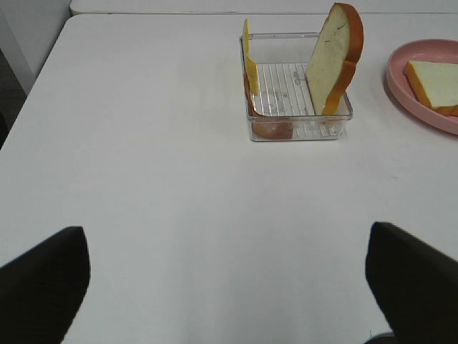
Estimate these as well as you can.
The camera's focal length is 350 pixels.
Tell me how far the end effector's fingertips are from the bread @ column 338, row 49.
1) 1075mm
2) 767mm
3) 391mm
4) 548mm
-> 3
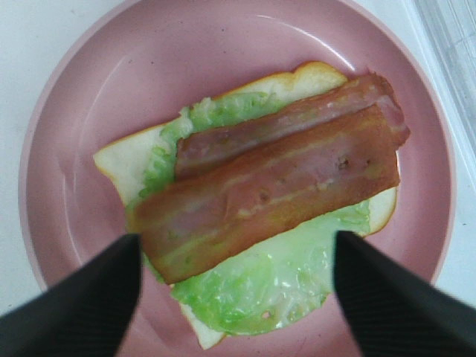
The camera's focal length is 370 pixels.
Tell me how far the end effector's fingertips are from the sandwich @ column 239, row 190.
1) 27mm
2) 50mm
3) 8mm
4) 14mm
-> 2
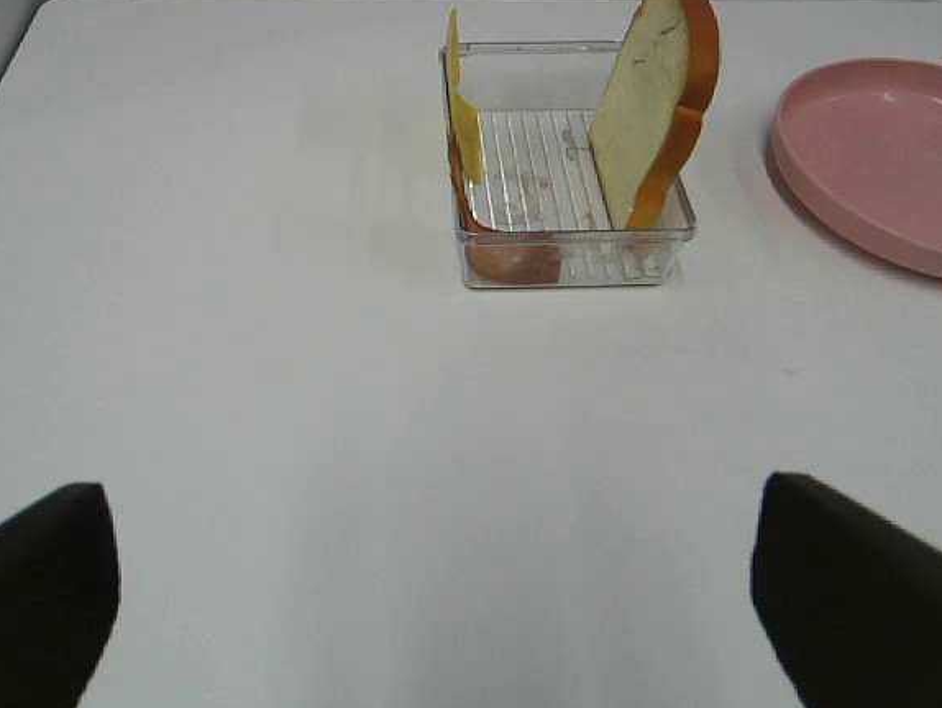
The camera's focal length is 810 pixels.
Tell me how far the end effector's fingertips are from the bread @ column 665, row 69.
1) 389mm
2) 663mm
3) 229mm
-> 1
